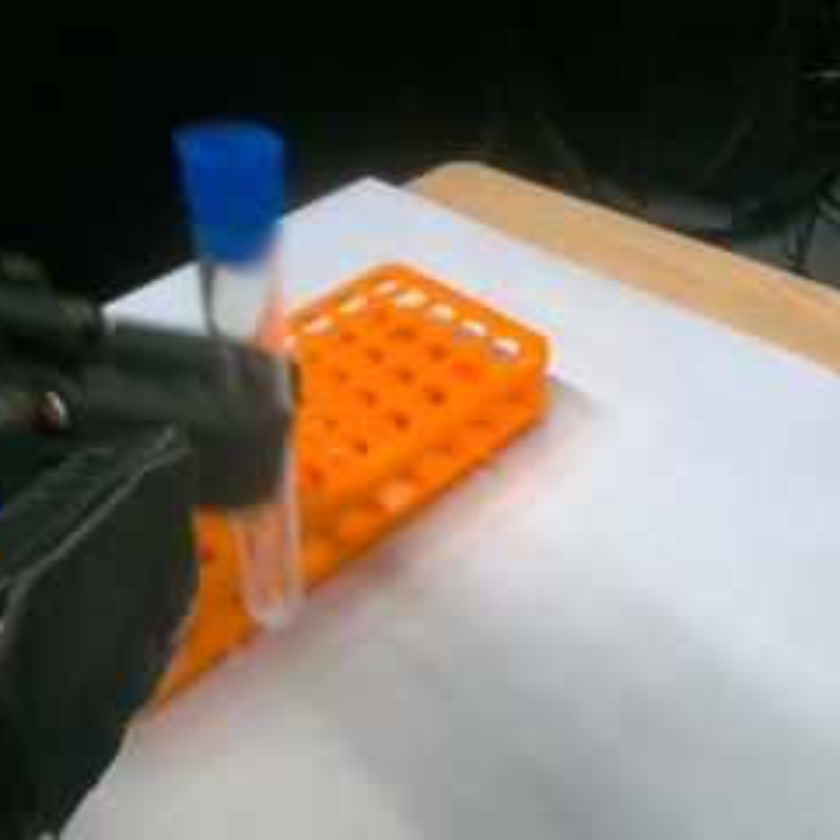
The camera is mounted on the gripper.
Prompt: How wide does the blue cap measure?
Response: 1.5 cm

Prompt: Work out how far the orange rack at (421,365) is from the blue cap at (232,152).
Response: 23.5 cm

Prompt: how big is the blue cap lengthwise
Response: 2.2 cm

